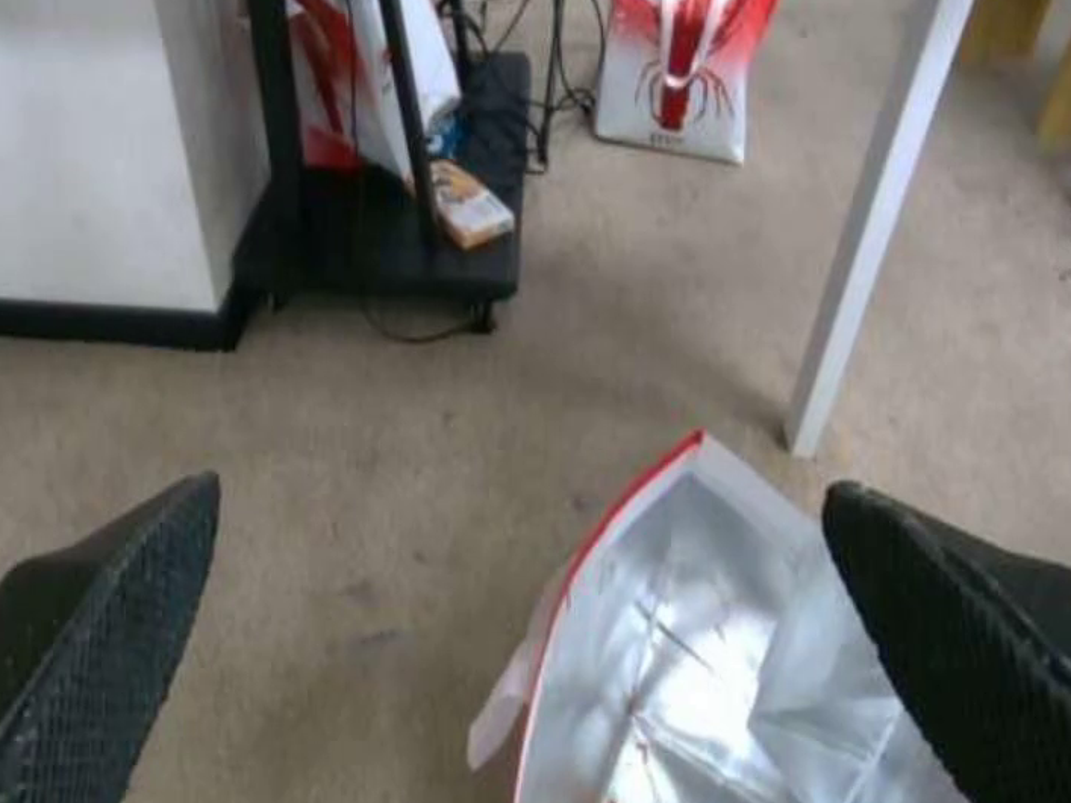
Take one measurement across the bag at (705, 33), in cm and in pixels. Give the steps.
Real size ≈ 26.0 cm
Edges: (611, 16), (757, 43)
Apparent size = √((757 − 611)² + (43 − 16)²) = 148 px
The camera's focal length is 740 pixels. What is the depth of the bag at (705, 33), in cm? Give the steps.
Depth = focal length × real size / apparent size = 740 × 26.0 / 148 = 130.0 cm
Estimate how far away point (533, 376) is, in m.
1.04
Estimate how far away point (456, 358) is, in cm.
106.2
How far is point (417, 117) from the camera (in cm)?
100.0
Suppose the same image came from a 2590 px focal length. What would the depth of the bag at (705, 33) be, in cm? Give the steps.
Depth = focal length × real size / apparent size = 2590 × 26.0 / 148 = 455.0 cm
